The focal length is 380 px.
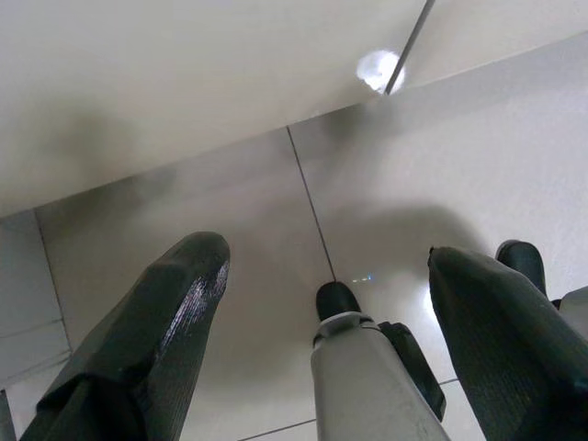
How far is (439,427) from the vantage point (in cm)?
17.5

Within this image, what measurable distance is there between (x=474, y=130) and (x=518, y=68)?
132mm

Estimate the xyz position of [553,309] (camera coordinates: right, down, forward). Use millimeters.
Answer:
(47, 17, 68)

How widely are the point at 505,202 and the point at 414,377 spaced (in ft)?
1.593

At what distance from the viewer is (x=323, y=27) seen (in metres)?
0.326

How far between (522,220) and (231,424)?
61.8cm

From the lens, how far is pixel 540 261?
2.064 ft

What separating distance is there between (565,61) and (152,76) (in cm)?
67.0

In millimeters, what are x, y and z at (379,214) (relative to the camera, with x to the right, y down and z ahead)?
(144, -8, 647)

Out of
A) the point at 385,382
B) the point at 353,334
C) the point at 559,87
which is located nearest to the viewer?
the point at 385,382

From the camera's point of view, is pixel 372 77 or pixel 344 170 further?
pixel 344 170

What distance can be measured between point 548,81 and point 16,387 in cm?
104.9

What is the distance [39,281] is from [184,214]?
0.271 m

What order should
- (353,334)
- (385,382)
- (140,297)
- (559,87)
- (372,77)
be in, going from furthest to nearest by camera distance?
(559,87) → (372,77) → (353,334) → (385,382) → (140,297)

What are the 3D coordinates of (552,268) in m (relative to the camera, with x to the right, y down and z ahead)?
(0.436, 0.085, 0.631)

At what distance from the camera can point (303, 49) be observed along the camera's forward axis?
0.354 meters

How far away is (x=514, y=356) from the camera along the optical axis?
6.4 centimetres

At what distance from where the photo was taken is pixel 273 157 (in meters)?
0.655

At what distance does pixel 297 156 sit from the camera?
25.82 inches

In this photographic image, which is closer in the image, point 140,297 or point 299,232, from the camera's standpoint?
point 140,297

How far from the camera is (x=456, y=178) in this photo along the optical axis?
2.104 feet

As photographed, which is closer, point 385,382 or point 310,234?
point 385,382

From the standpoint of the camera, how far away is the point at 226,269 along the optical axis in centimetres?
10.5
